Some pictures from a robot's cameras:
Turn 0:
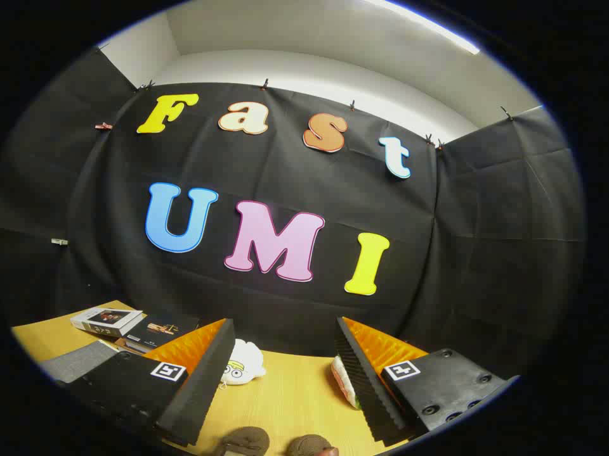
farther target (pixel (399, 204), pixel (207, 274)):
Pixel (399, 204)
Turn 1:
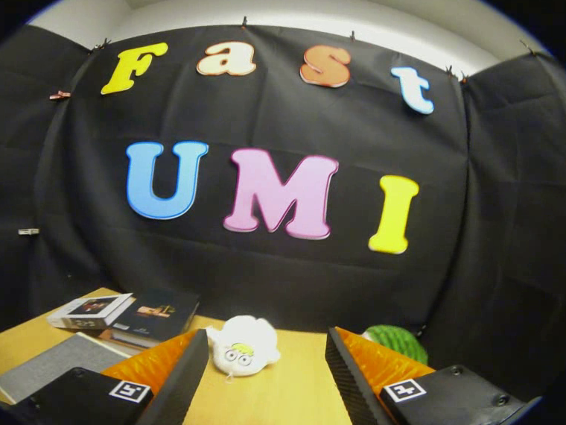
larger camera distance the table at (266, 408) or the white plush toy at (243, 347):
The white plush toy
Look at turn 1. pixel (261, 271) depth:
818 mm
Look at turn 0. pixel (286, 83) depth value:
916 mm
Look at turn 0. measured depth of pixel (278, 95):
878 mm
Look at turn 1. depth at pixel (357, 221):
841 mm
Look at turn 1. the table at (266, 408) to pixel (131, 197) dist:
861 mm
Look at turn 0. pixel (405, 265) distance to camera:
953 mm
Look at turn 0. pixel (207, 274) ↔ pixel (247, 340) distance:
373 mm
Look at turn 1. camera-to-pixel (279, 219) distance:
819 mm
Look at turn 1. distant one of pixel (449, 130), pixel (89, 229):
Pixel (449, 130)
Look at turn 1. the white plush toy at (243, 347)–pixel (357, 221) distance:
604 mm
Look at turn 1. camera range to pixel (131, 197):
776 mm
